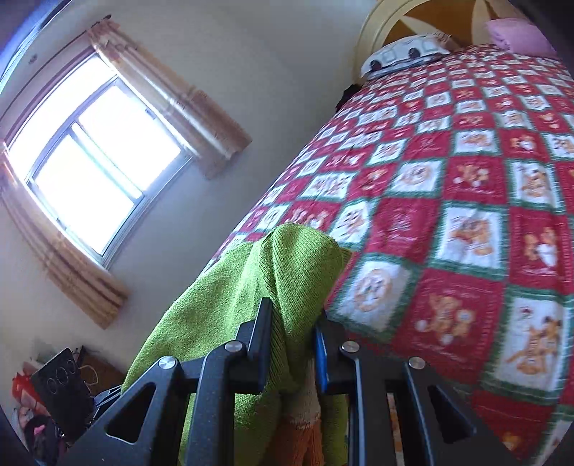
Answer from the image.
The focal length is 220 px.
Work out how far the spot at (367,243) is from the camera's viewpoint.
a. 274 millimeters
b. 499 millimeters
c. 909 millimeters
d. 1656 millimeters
a.
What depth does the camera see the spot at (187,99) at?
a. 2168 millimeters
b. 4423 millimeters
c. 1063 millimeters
c.
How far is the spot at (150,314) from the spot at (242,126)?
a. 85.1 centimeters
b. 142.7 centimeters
b.
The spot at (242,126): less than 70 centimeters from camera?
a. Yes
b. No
b.
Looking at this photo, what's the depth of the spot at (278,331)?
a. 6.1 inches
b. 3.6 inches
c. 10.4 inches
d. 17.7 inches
b.
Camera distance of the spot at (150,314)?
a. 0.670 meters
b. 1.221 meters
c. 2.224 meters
b.
